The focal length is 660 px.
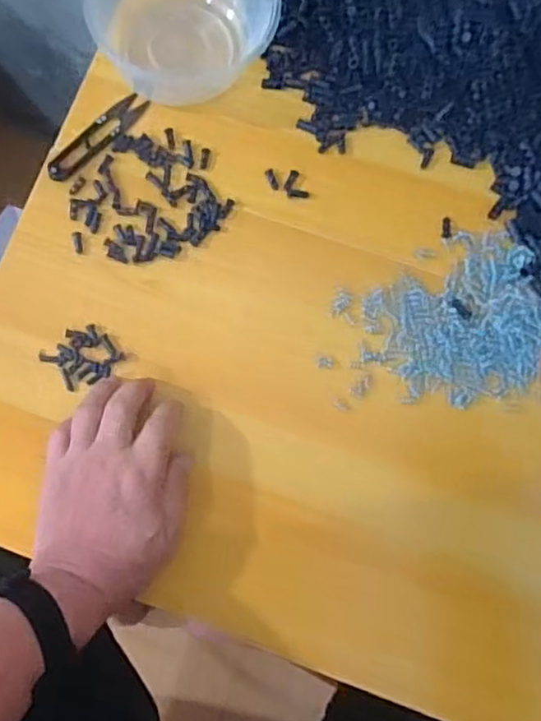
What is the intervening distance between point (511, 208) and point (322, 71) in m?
0.18

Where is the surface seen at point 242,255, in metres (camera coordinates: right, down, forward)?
(-0.026, -0.081, 0.509)

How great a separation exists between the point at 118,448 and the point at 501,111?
0.39 m

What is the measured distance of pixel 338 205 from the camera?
0.53 meters

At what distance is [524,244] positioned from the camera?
541mm

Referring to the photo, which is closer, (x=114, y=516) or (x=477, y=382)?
(x=114, y=516)

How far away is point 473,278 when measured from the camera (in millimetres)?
530

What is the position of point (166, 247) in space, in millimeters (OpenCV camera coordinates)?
(-83, -87, 498)

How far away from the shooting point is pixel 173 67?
1.759 feet

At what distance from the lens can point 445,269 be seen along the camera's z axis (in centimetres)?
52.8

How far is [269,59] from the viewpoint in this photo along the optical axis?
0.55m

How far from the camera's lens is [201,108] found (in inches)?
20.91

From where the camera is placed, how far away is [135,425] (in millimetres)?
434

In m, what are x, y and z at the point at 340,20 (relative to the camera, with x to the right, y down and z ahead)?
(0.050, -0.276, 0.556)

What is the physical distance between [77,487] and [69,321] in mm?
128

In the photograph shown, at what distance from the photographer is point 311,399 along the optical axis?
49.3cm

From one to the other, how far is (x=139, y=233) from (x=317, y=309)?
14.7 cm

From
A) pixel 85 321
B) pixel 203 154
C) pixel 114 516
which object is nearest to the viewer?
pixel 114 516

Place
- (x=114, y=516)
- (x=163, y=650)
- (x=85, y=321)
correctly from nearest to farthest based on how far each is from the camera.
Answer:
(x=114, y=516) → (x=85, y=321) → (x=163, y=650)

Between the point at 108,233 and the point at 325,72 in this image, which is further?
the point at 325,72

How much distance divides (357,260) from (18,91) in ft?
2.53

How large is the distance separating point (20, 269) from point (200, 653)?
645 mm
